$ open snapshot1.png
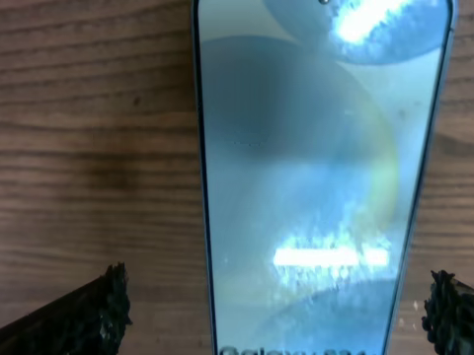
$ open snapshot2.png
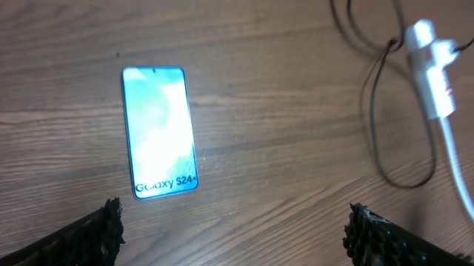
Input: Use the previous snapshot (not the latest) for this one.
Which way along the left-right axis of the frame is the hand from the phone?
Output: left
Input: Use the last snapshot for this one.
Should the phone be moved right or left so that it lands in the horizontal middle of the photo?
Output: right
